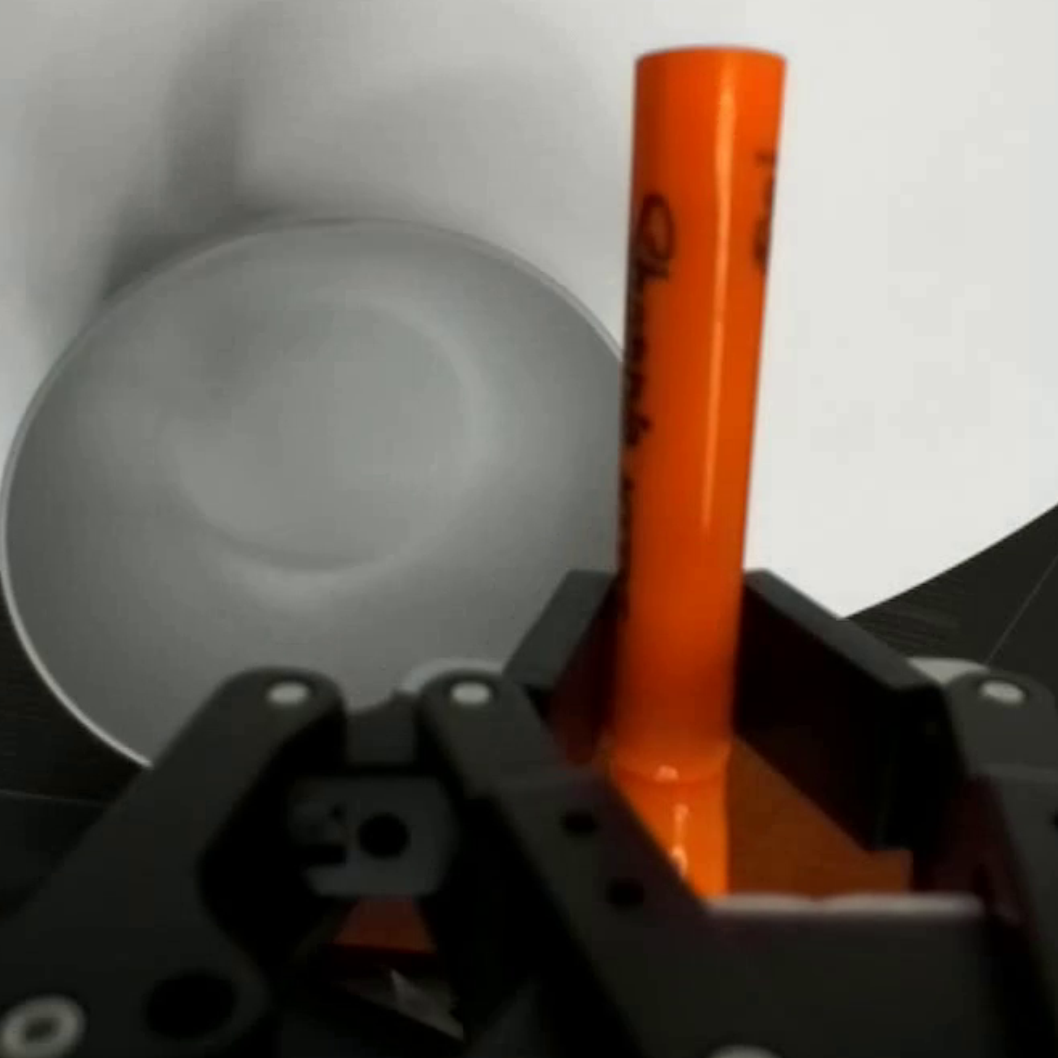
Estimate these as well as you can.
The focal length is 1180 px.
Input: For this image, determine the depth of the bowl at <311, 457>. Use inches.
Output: 14.4 inches
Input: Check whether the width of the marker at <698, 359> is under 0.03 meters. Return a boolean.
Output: true
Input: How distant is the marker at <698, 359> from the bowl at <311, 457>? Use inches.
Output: 9.3 inches
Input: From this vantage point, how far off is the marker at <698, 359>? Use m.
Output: 0.143 meters
